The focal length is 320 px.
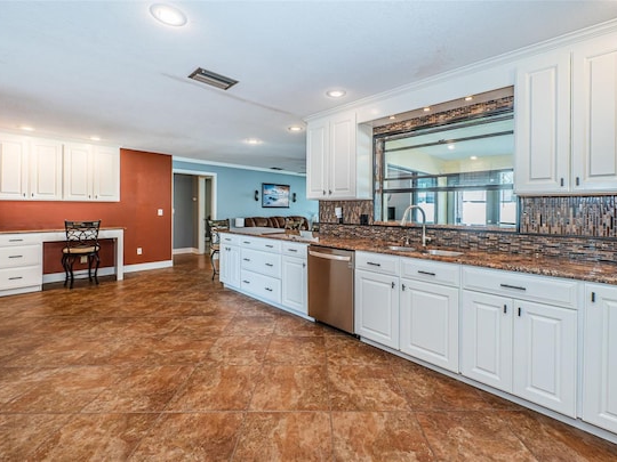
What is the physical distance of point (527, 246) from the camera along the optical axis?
239 centimetres

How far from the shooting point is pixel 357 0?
1.77 metres

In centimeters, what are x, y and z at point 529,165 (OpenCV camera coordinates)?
(155, -46, 220)

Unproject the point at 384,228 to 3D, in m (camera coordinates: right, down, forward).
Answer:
(0.82, -0.02, 3.42)

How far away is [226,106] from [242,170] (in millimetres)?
4762

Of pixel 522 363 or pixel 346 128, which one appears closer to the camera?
pixel 522 363

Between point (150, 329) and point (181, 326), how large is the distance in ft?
0.94

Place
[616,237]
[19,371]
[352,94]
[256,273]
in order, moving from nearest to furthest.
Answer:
[616,237]
[19,371]
[352,94]
[256,273]

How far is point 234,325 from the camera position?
331cm

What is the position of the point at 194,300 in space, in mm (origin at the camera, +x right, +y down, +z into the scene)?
(-1470, 906, 4231)

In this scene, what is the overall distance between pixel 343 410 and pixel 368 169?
7.96 feet

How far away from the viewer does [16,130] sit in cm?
474

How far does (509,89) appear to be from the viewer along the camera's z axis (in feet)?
7.92

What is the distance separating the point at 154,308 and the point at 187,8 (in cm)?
322

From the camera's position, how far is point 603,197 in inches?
81.8

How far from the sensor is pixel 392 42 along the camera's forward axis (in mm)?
2177

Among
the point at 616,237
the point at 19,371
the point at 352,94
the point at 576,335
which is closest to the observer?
the point at 576,335

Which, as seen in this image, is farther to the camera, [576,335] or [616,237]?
[616,237]

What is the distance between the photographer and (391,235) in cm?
334

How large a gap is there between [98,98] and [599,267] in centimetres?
445

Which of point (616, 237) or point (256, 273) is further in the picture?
point (256, 273)

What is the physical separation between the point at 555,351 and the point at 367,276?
4.42 ft

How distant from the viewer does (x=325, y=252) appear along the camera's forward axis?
3.07 meters
